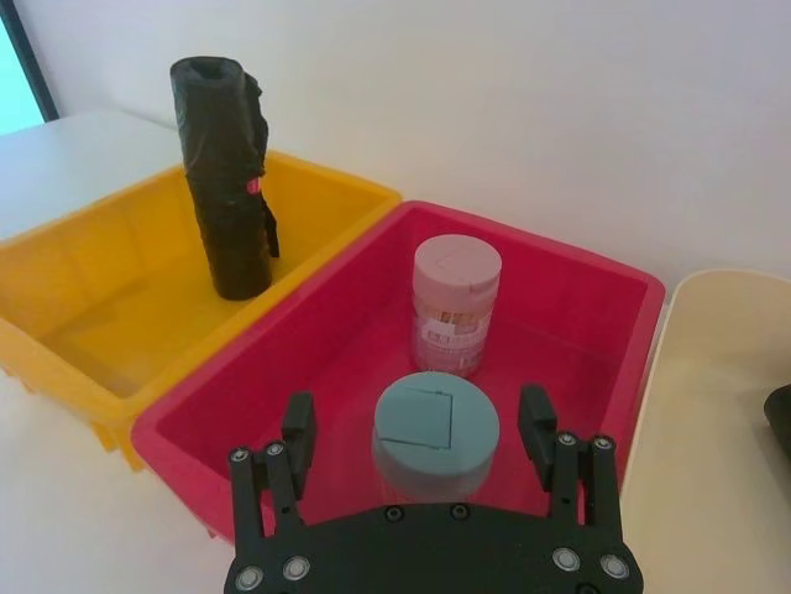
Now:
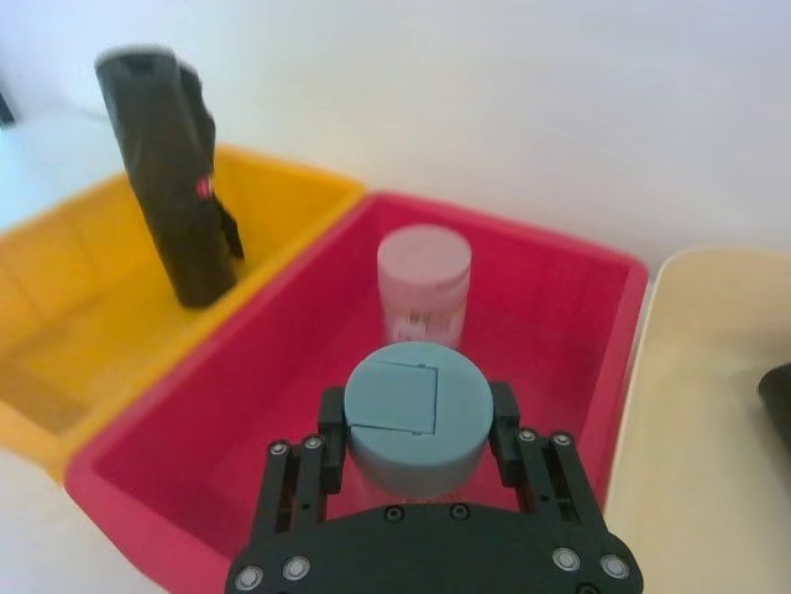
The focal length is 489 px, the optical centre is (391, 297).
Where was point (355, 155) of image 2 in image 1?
[387, 165]
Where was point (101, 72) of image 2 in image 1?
[175, 73]
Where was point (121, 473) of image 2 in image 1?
[176, 439]
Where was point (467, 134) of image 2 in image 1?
[498, 151]
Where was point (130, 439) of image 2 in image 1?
[186, 409]
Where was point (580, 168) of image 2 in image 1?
[603, 190]
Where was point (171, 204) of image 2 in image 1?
[222, 200]
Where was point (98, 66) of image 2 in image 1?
[171, 67]
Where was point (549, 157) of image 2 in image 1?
[574, 178]
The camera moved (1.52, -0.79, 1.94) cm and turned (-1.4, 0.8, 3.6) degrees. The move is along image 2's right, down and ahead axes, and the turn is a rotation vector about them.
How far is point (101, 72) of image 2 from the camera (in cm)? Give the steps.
Same point in image 1: (175, 73)
Lens distortion: small
Corrected for the turn = (175, 73) rotated by (1.4, -0.8, -3.6) degrees = (150, 71)
Parallax in x = 150 - 101 = 49 px
Pixels from centre = 150 - 391 = -241 px
Depth = (focal length × move right - pixels from centre × move ahead) / parallax = (489 × 1.52 - (-241) × 1.94) / 49 = (743.28 - (-467.54)) / 49 = 1210.82 / 49 = 24.7 cm
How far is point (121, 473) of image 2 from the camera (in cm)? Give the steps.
Same point in image 1: (176, 439)
Lens distortion: small
Corrected for the turn = (176, 439) rotated by (1.4, -0.8, -3.6) degrees = (178, 440)
Parallax in x = 178 - 121 = 57 px
Pixels from centre = 178 - 391 = -213 px
Depth = (focal length × move right - pixels from centre × move ahead) / parallax = (489 × 1.52 - (-213) × 1.94) / 57 = (743.28 - (-413.22)) / 57 = 1156.5 / 57 = 20.3 cm
